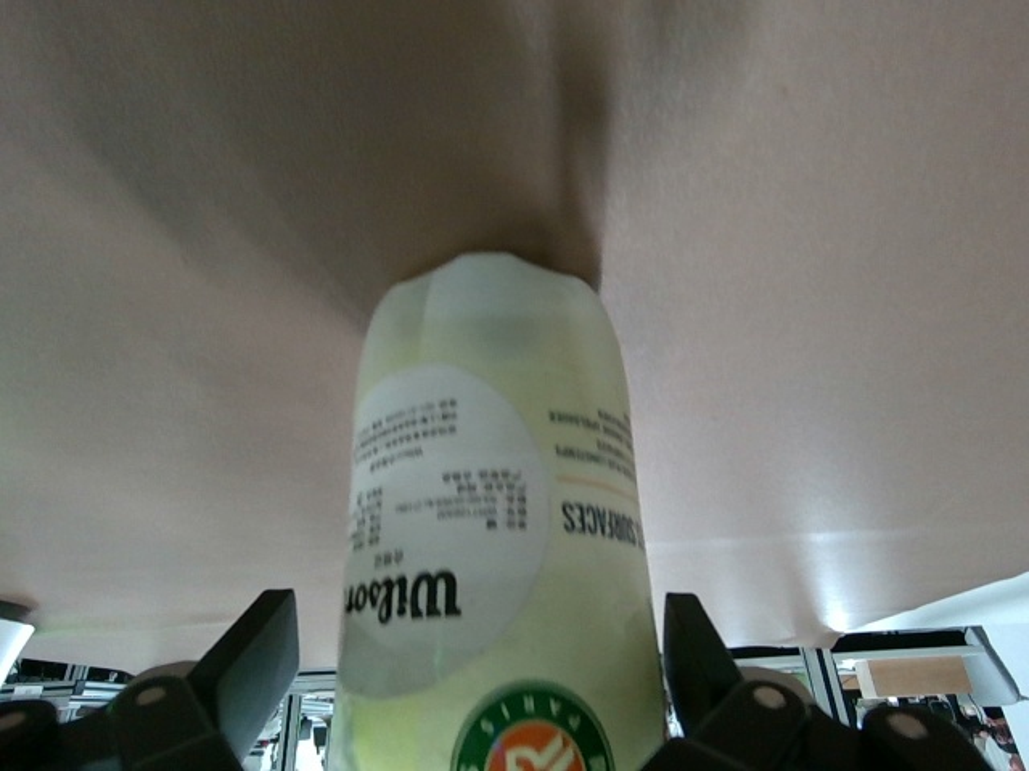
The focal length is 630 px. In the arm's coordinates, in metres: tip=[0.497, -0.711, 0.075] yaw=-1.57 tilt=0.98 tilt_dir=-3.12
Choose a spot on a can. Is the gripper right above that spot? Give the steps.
Can: at (491, 530)
Going straight down, the gripper lands at: (473, 352)
Offset right in the picture ~ 0.006 m
Offset up in the picture ~ 0.051 m, ignoring height (the point only appears below the landing spot because of the viewpoint)
Picture right, in the arm's axes = (cos(yaw), sin(yaw)) = (cos(-1.57), sin(-1.57)) = (0.001, -1.000)
Picture up, in the arm's axes = (-sin(yaw), cos(yaw)) = (1.000, 0.001)
Move = offset right * picture right + offset up * picture up = 0.006 * (0.001, -1.000) + 0.051 * (1.000, 0.001) = (0.051, -0.006) m
New position = tip + move = (0.497, -0.711) + (0.051, -0.006) = (0.548, -0.717) m
Length of the move = sqrt(0.051**2 + (-0.006)**2) = 0.051 m
Lined up (within 0.02 m)? 0.051 >= 0.02, so no
